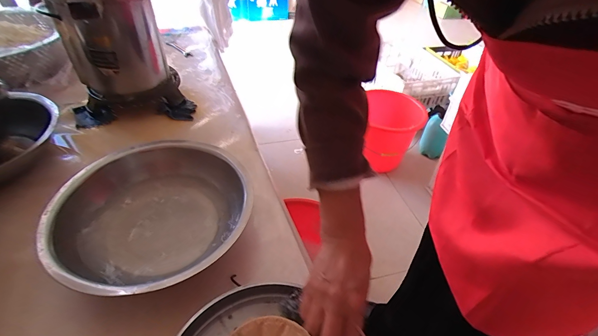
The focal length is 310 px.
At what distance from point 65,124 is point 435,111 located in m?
1.38

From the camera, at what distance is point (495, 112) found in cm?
40.9

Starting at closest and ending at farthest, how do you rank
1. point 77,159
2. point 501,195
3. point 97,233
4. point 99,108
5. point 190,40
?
point 501,195, point 97,233, point 77,159, point 99,108, point 190,40

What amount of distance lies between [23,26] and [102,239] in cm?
104.6

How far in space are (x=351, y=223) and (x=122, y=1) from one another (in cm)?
67.8

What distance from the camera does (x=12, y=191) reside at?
63.8cm

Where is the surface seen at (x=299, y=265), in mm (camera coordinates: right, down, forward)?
(0, 212, 685)

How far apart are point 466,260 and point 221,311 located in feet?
1.25

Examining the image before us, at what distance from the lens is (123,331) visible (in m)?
0.46

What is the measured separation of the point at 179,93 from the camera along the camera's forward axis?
915mm

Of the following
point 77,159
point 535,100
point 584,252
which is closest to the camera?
point 535,100

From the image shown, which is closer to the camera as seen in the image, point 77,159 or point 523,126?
point 523,126

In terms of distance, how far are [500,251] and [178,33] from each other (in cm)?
132.2

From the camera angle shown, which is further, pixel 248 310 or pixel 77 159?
pixel 77 159

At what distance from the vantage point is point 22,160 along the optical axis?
2.018 feet

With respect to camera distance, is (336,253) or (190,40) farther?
(190,40)

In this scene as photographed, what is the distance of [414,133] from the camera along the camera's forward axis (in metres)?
1.33

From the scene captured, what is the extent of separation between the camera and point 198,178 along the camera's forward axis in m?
0.61

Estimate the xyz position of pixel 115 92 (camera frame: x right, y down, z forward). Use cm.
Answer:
(-46.9, -19.2, 80.2)

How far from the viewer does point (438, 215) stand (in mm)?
584

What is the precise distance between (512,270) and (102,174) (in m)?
0.69

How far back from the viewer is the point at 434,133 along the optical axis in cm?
149.7

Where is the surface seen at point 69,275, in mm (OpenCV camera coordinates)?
(-306, 143, 419)
